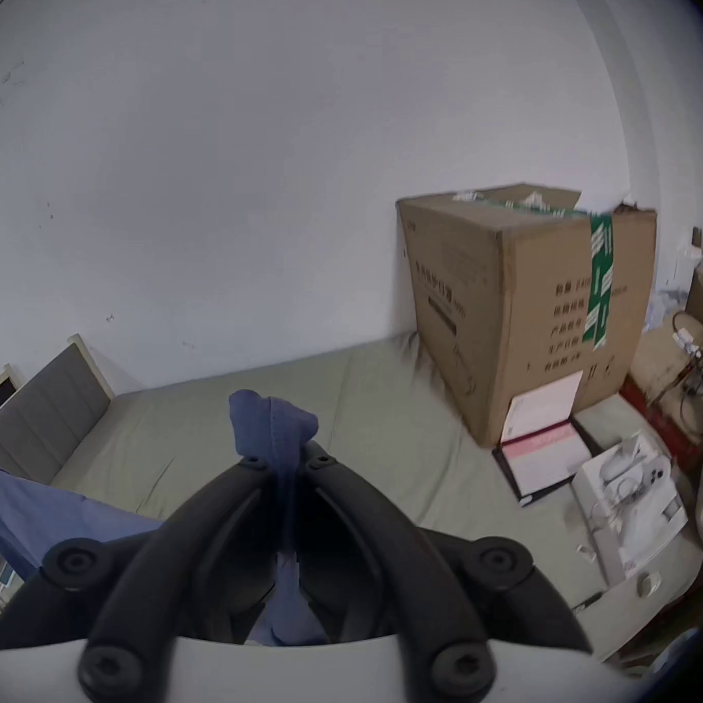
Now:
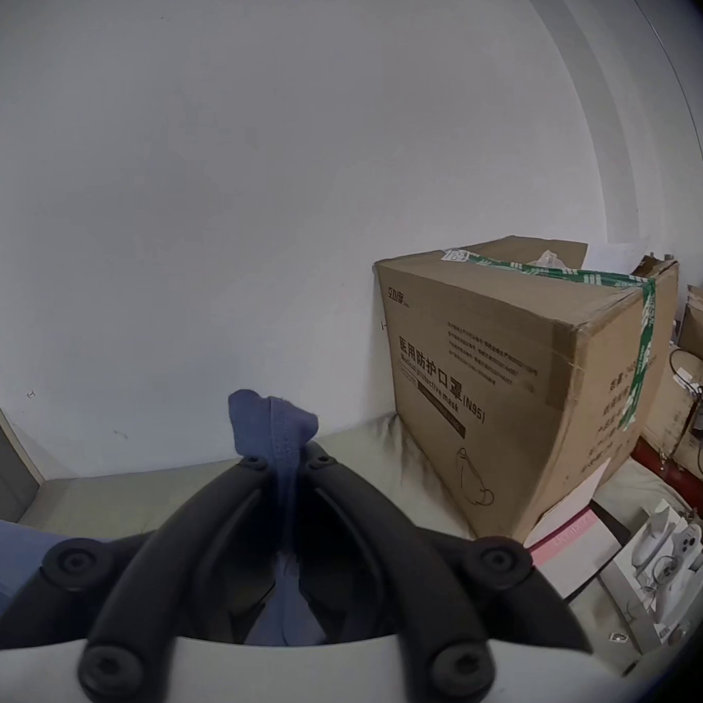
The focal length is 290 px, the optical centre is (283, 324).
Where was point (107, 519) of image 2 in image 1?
[173, 413]
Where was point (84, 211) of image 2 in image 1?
[159, 165]
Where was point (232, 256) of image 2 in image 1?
[282, 195]
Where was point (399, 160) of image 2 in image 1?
[416, 117]
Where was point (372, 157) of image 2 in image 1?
[393, 115]
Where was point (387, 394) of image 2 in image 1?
[410, 312]
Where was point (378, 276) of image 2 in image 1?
[399, 211]
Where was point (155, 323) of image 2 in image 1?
[221, 249]
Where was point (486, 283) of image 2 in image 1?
[465, 212]
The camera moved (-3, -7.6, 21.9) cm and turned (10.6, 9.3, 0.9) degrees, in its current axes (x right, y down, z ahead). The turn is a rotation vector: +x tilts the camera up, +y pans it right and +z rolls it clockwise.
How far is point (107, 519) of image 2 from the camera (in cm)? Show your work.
Same point in image 1: (173, 413)
Lens distortion: too large to triangulate
Depth ≈ 67.1 cm
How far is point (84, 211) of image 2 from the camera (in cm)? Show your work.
Same point in image 1: (159, 165)
Lens distortion: too large to triangulate
Depth ≈ 66.1 cm
